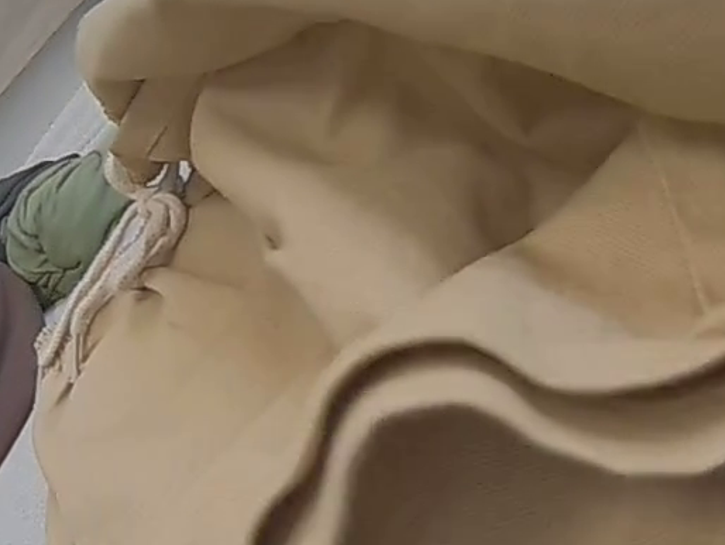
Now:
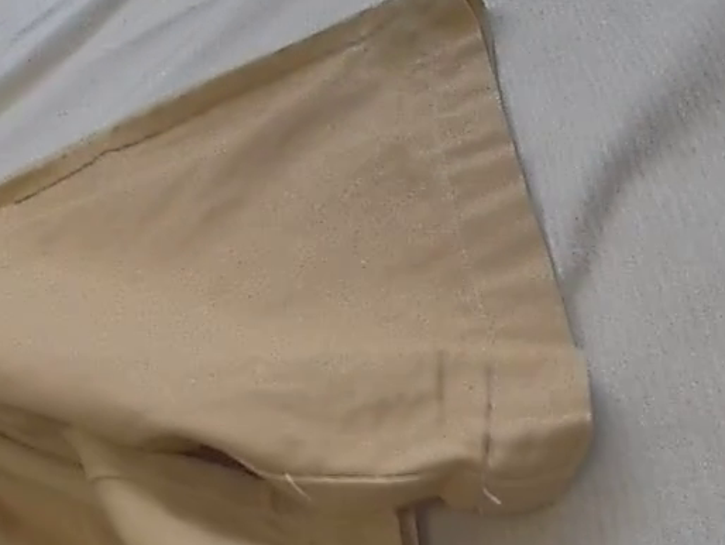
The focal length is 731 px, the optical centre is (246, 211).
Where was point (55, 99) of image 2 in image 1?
out of view
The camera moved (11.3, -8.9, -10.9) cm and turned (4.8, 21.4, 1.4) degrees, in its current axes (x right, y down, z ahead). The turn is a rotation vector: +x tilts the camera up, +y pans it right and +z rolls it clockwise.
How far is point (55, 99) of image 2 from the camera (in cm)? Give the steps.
Match in image 1: out of view, so can't triangulate
Depth by eye ≈ 51.4 cm
